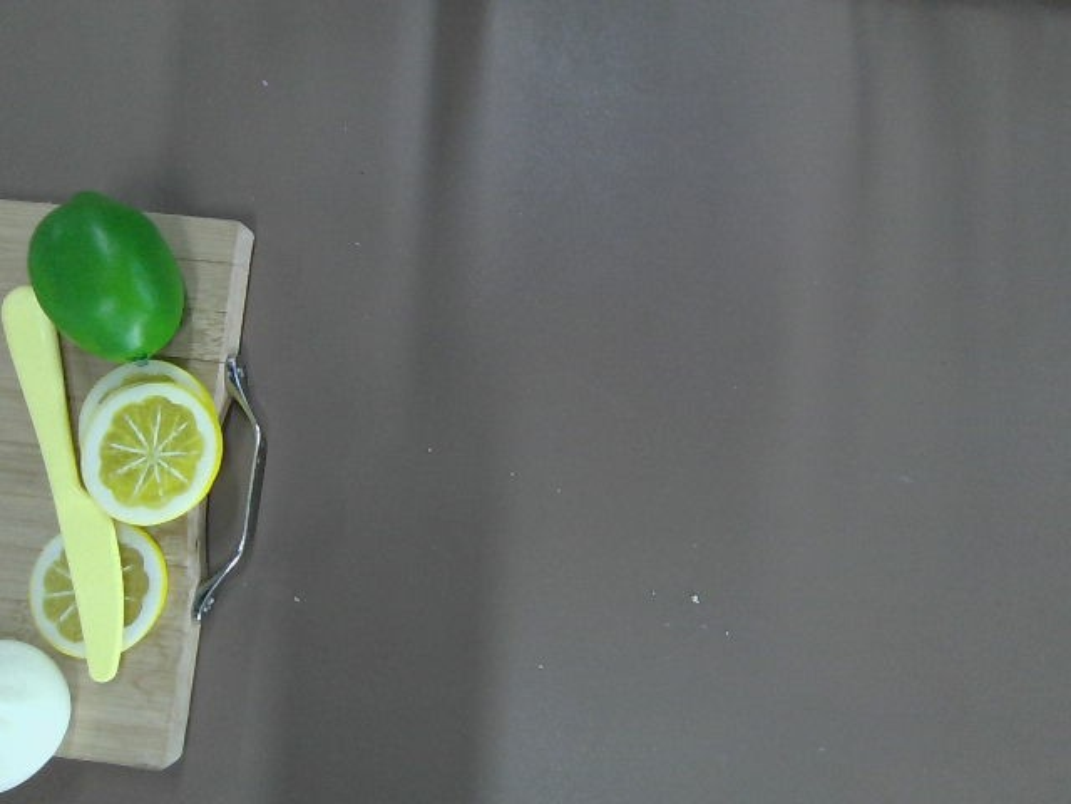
3.6 cm wide hole, the lime pass or not -> No
What is the distance between the camera and the lime in centimetres? Leave out the unit. -> 30.1
